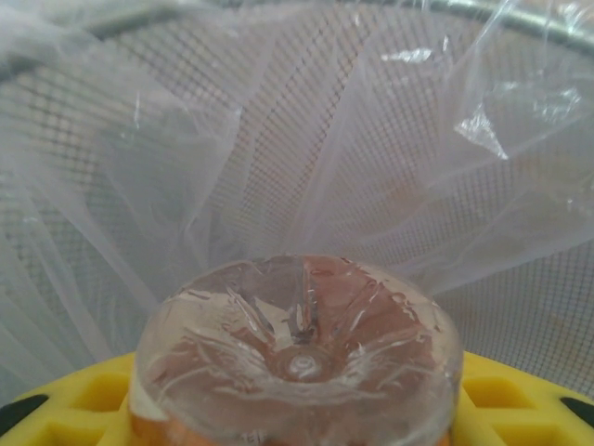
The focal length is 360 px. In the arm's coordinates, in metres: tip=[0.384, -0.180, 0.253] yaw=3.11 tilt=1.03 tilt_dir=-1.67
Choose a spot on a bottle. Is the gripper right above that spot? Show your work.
Bottle: pixel (297, 345)
Spot straight below the gripper: (302, 356)
Gap right in the picture ≈ -0.004 m
Gap up in the picture ≈ -0.003 m
Picture right, in the arm's axes = (cos(yaw), sin(yaw)) = (cos(3.11), sin(3.11)) = (-1.000, 0.032)
Picture up, in the arm's axes = (-sin(yaw), cos(yaw)) = (-0.032, -1.000)
Move = gap right * picture right + gap up * picture up = -0.004 * (-1.000, 0.032) + (-0.003) * (-0.032, -1.000) = (0.004, 0.003) m
Target = tip + move = (0.384, -0.180) + (0.004, 0.003) = (0.388, -0.177) m
Distance to move = sqrt(0.004^2 + 0.003^2) = 0.005 m
Lined up (within 0.02 m)? 0.005 < 0.02, so yes
